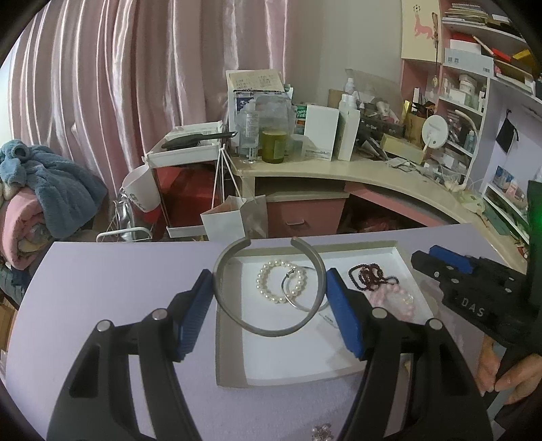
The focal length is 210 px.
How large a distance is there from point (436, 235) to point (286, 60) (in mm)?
804

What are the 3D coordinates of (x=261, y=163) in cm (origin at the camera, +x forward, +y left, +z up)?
(62.5, 2.8, 18.0)

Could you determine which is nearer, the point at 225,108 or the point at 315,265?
the point at 315,265

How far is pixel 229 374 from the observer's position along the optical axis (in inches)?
6.87

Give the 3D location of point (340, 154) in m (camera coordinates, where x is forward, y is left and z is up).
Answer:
(0.705, -0.258, 0.248)

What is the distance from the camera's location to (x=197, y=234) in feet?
2.087

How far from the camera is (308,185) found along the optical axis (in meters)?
0.715

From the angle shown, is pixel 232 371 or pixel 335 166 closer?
pixel 232 371

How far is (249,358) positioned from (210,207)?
479mm

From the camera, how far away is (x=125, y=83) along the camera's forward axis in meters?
0.534

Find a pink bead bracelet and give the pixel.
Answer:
(392, 299)

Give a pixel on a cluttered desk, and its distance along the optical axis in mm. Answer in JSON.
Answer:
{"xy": [338, 166], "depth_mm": 671}

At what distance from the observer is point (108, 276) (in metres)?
0.258

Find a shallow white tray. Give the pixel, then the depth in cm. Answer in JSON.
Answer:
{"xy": [284, 369], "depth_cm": 18.6}

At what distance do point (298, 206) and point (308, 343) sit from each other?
53.4 cm

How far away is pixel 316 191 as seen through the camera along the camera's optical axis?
27.66 inches

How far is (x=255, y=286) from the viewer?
275 mm

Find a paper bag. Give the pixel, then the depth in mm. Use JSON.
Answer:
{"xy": [233, 217], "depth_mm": 553}

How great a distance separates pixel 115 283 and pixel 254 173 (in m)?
0.450

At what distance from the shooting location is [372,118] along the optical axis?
80.4cm

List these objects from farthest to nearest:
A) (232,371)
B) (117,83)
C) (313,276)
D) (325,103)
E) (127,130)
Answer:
(325,103) → (127,130) → (117,83) → (313,276) → (232,371)

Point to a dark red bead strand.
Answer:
(368, 278)

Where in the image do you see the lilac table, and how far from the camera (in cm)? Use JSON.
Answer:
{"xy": [102, 289], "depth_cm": 23.6}
